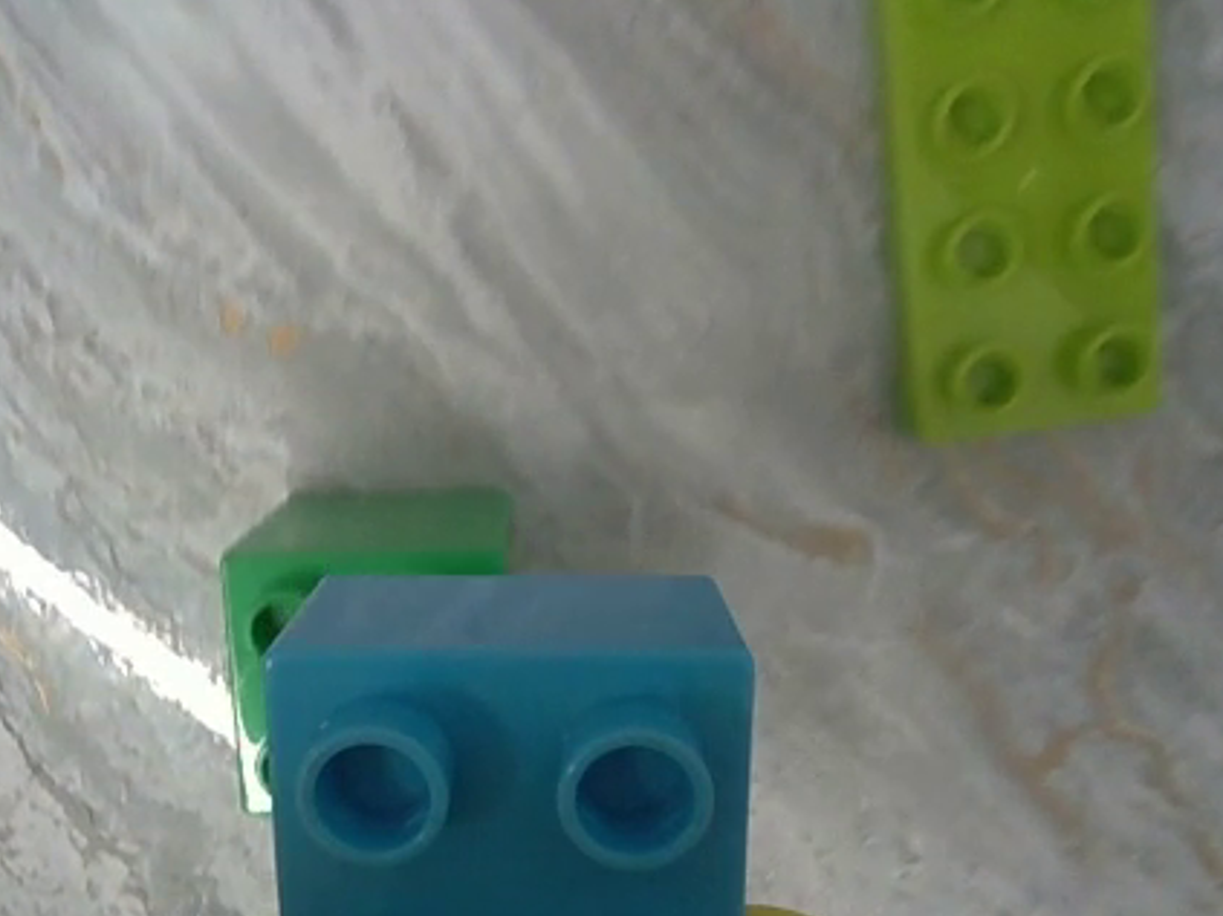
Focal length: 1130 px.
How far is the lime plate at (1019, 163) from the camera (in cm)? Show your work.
Actual span ≈ 3.2 cm
Edge pixels: (885, 175), (1154, 161)
Span in the image = √((1154 − 885)² + (175 − 161)²) = 269 px
Depth = focal length × actual span / span in the image = 1130 × 3.2 / 269 = 13.4 cm
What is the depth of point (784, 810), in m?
0.17
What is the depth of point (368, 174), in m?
0.15
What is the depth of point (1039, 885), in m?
0.17
